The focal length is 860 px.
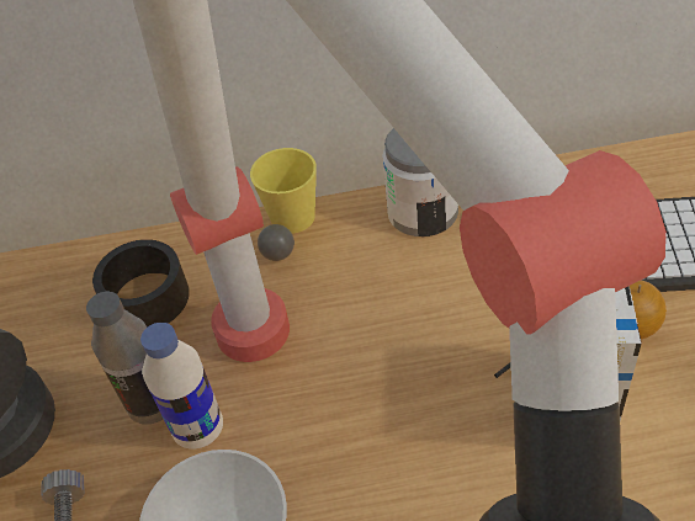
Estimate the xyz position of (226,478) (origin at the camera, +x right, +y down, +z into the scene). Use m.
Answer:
(-0.113, 0.203, 0.808)

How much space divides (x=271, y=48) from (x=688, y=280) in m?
0.580

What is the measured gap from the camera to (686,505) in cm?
76.7

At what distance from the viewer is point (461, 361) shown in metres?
0.891

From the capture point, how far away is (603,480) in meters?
0.365

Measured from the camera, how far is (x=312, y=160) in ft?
3.276

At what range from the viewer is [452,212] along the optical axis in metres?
0.996

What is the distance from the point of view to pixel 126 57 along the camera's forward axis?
1078mm

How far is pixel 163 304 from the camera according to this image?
939 mm

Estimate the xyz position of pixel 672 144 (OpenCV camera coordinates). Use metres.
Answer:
(0.411, -0.147, 1.072)

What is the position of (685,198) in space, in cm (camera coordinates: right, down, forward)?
(39.5, -7.2, 99.1)

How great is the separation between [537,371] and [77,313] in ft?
2.399

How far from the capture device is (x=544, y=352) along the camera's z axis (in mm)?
363

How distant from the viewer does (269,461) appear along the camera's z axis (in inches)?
33.00
